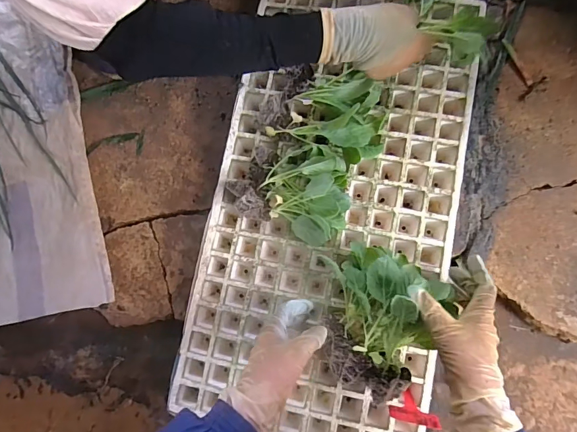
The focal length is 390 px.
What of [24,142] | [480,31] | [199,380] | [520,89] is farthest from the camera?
[24,142]

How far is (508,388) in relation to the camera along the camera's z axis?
55.9 centimetres

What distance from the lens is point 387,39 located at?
18.05 inches

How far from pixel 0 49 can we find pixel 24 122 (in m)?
0.166

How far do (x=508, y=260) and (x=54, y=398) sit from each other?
718mm

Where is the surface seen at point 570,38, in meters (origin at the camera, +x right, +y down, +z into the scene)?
(0.434, -0.274, 0.608)

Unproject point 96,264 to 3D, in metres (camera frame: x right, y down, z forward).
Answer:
(-0.296, 0.075, 0.608)

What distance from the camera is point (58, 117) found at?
65.6cm

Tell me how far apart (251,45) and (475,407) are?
421 mm

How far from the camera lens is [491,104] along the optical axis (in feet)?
1.960

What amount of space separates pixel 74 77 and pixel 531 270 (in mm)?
788

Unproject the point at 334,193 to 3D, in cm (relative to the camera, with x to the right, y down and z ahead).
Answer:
(6.1, -3.0, 52.4)

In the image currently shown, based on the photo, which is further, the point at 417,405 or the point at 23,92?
the point at 23,92

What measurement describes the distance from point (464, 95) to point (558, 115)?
0.499ft

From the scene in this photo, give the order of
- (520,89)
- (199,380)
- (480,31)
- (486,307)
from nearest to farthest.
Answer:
1. (486,307)
2. (480,31)
3. (199,380)
4. (520,89)

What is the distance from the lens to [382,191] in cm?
56.1

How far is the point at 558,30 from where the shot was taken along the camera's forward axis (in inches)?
24.14

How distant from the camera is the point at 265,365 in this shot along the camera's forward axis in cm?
38.4

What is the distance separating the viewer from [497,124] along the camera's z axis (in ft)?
1.940

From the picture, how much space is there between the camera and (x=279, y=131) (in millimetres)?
555

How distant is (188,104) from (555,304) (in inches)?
24.59

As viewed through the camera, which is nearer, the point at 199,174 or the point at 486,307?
the point at 486,307

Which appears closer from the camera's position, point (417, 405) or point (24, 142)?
point (417, 405)
